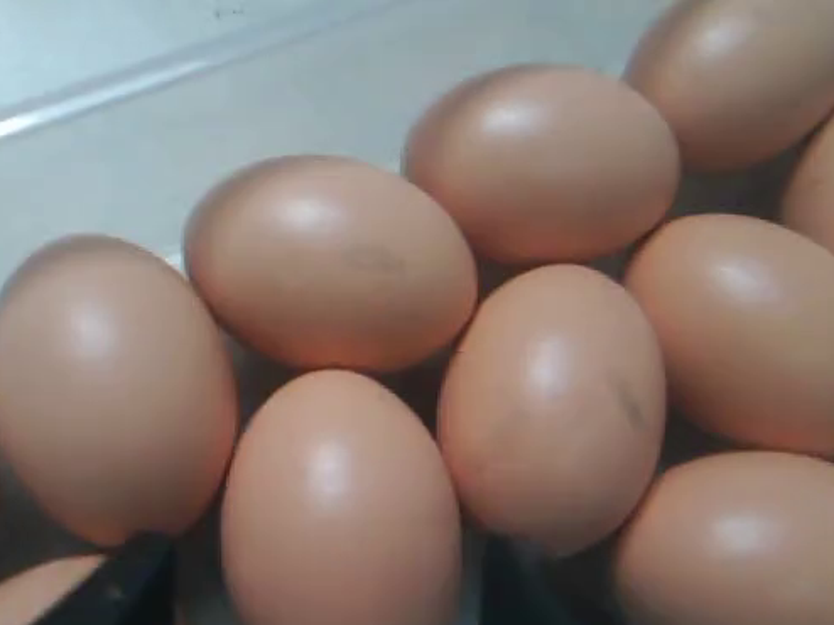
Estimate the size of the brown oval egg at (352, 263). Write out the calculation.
Actual size ≈ 5.7 cm
Opposite edges: (184, 255), (475, 269)
Apparent size = sqrt((475 - 184)^2 + (269 - 255)^2) = 291 px
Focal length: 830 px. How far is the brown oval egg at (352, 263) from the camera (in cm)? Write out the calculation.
Depth = focal length * actual size / apparent size = 830 * 5.7 / 291 = 16.3 cm
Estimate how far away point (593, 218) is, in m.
0.17
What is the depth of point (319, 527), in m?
0.14
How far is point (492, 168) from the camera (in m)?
0.17
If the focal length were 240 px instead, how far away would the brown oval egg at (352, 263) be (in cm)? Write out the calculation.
Depth = focal length * actual size / apparent size = 240 * 5.7 / 291 = 4.7 cm
